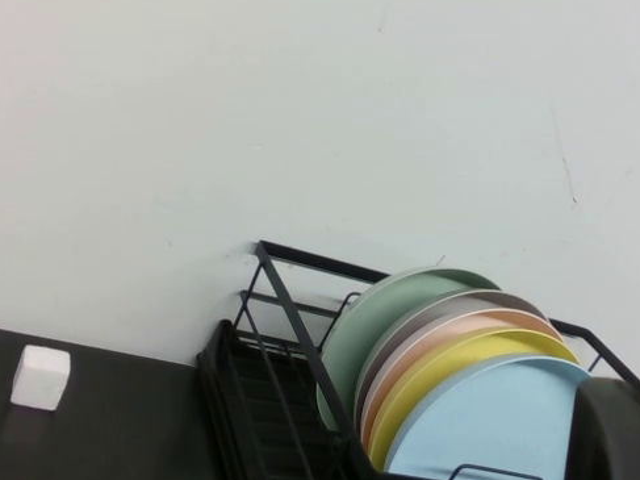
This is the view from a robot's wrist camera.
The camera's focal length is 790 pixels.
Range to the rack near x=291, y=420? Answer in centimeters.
66.1 centimeters
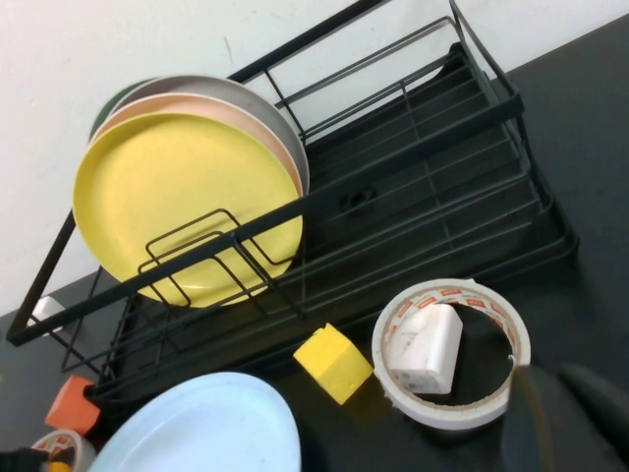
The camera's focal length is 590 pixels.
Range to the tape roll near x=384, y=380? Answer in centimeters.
37.0 centimeters
